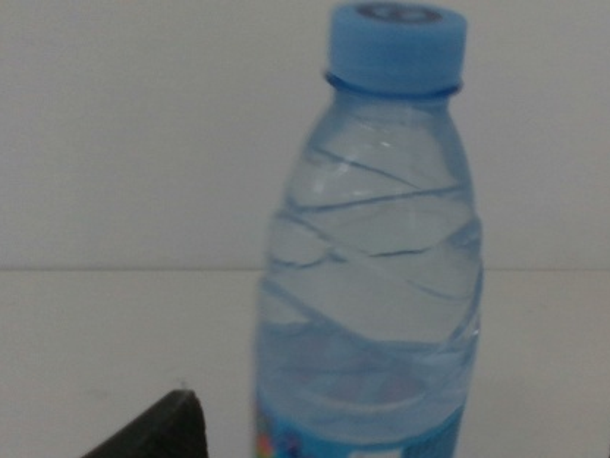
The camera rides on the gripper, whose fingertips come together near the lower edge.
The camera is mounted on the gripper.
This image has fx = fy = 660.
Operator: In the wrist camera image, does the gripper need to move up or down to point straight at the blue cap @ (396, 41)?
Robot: up
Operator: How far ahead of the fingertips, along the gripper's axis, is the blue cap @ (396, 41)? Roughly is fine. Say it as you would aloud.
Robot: ten centimetres
